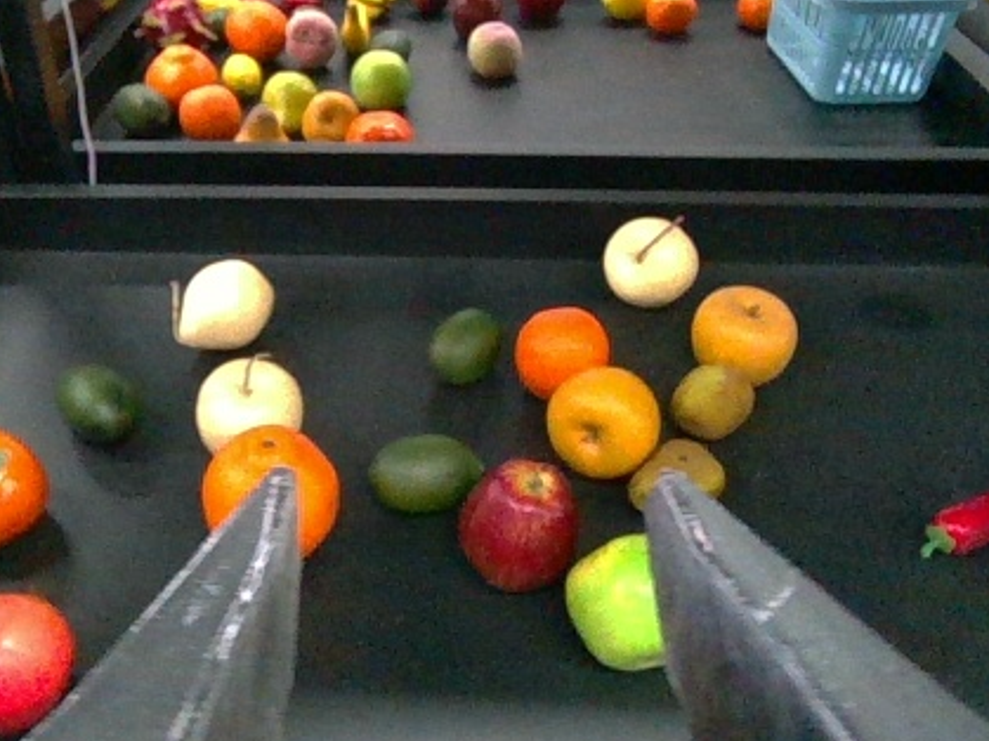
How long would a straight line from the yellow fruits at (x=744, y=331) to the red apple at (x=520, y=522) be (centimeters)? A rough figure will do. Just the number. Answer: 30
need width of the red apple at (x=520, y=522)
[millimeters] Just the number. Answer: 79
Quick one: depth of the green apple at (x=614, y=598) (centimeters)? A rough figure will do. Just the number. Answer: 57
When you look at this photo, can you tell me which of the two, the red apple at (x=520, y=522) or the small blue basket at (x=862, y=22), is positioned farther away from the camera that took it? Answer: small blue basket
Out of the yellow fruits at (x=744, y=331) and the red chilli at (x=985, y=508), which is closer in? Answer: red chilli
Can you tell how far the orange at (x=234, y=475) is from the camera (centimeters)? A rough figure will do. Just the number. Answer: 63
